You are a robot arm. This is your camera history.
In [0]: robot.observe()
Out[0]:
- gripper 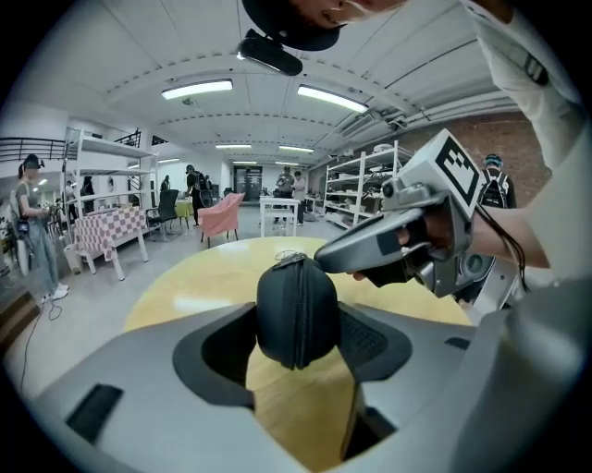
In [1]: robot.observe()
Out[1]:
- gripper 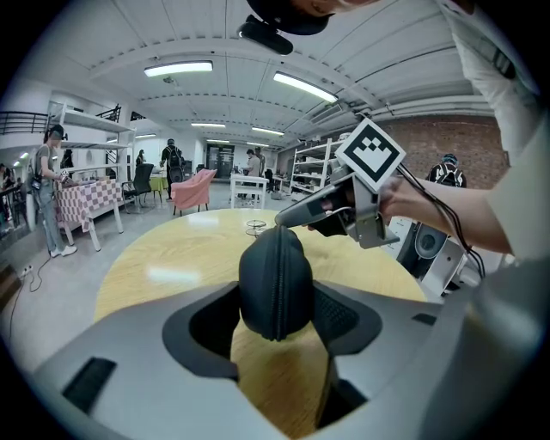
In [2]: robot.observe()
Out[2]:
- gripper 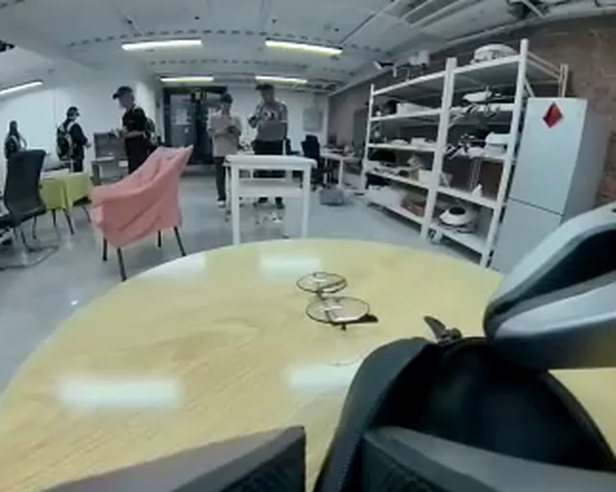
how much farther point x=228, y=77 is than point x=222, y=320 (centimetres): 554
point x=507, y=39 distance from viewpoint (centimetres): 247
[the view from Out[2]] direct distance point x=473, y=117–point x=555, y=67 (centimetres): 93
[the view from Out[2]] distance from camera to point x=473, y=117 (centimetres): 261
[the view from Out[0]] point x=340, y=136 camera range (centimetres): 332
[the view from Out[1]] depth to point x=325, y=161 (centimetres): 299
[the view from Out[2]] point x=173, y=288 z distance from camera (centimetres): 30
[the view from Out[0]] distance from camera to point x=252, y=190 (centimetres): 583
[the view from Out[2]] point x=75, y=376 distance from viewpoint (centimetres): 17
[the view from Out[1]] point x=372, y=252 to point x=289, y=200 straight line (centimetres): 482
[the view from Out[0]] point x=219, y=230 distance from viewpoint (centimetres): 197
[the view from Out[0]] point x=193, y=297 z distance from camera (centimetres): 19
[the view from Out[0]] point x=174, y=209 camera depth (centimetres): 231
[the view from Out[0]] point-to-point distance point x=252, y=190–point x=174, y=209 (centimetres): 384
